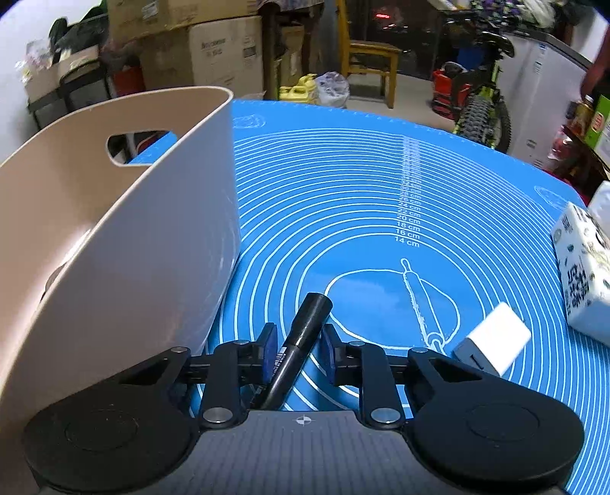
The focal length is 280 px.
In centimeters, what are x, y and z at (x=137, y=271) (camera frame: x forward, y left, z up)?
(8.1, 5.4, -0.1)

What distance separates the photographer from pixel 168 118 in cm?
16.0

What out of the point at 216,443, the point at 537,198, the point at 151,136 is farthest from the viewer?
the point at 151,136

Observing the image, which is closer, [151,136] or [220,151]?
[220,151]

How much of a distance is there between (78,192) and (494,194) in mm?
450

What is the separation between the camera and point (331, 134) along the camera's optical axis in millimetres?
349

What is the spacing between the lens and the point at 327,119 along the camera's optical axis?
0.385 meters

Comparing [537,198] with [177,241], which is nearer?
[177,241]

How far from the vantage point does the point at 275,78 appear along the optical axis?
3.546 ft

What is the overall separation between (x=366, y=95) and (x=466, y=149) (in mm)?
1903

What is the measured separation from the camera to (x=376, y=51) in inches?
54.70

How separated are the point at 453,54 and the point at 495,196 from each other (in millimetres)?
2985

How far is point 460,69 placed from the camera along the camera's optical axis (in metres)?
1.356

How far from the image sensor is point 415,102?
1830 millimetres

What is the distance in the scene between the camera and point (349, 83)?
199.3cm

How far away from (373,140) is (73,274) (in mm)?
367

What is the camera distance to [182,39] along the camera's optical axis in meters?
0.562

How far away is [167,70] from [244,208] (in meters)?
0.799

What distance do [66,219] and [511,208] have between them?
0.475 m

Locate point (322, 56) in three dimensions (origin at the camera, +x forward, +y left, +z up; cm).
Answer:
(161.0, -13.0, 150.8)

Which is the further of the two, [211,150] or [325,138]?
[325,138]

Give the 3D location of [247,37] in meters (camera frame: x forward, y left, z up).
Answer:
(0.764, 0.206, 0.836)

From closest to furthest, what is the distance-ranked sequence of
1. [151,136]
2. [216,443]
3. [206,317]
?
1. [216,443]
2. [206,317]
3. [151,136]
